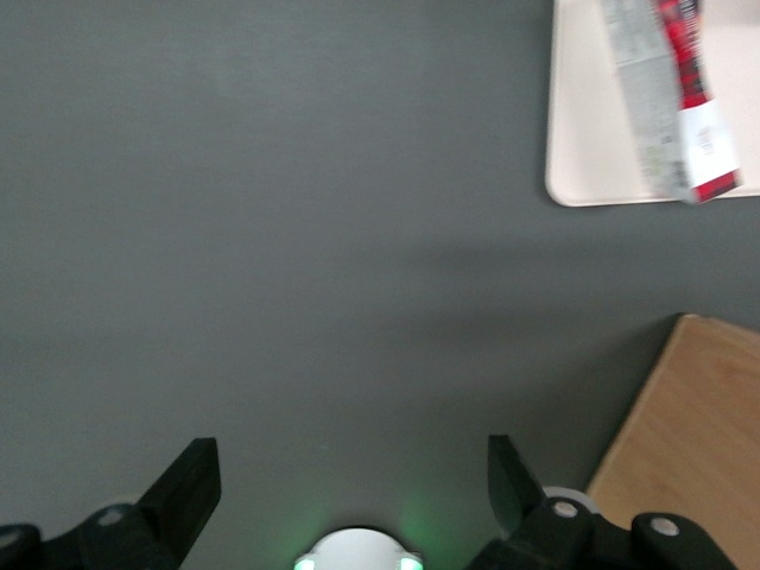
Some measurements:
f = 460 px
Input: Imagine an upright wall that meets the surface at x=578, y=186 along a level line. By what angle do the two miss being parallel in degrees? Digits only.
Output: 89
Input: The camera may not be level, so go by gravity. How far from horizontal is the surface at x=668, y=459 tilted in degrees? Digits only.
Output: 89
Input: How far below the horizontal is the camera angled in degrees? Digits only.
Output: 72
